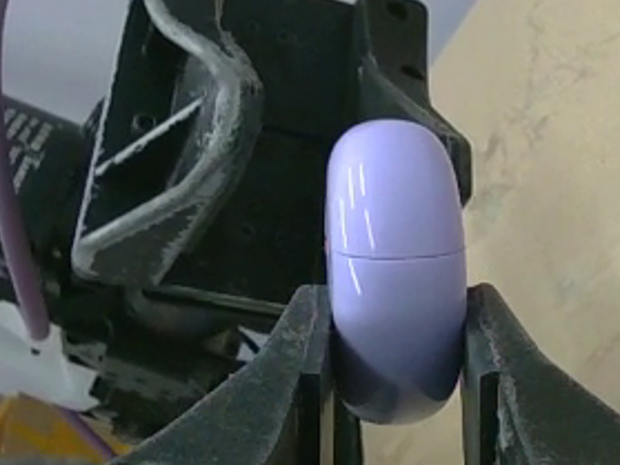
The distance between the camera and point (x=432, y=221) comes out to 12 centimeters.
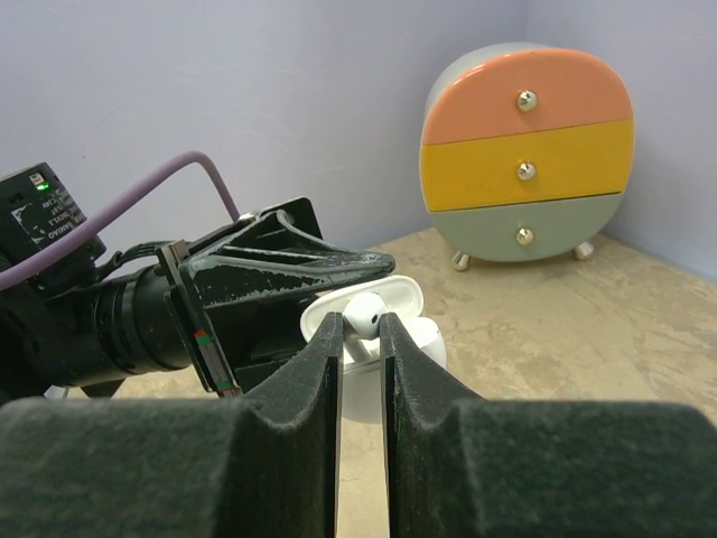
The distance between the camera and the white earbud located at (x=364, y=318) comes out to 14 centimeters.
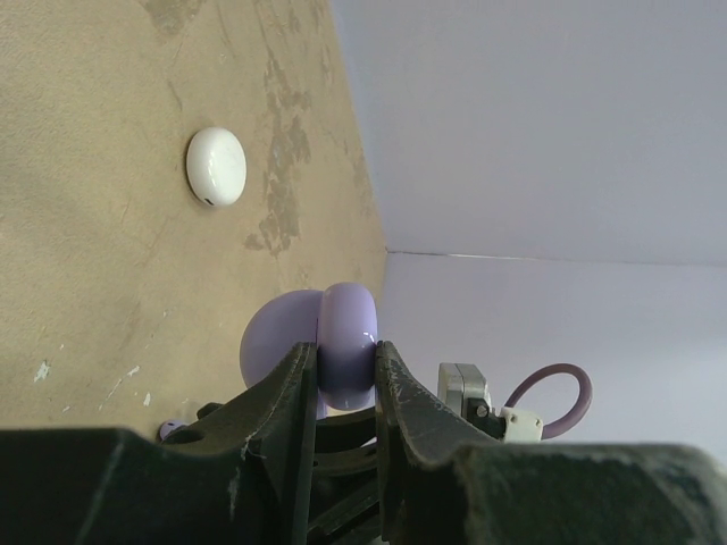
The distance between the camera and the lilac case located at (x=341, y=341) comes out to 14 centimeters.
